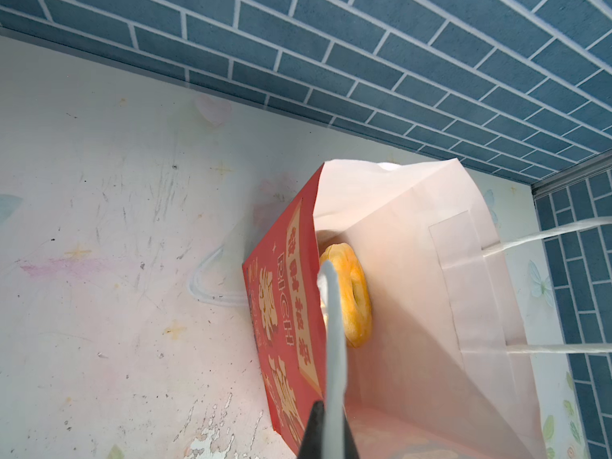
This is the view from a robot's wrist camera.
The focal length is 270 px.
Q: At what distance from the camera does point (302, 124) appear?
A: 0.497 m
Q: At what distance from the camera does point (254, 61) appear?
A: 0.421 m
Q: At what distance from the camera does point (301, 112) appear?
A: 0.510 m
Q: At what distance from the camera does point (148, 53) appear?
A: 0.417 m
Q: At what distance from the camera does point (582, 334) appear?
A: 0.607 m
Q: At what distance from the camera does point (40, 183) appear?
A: 0.347 m
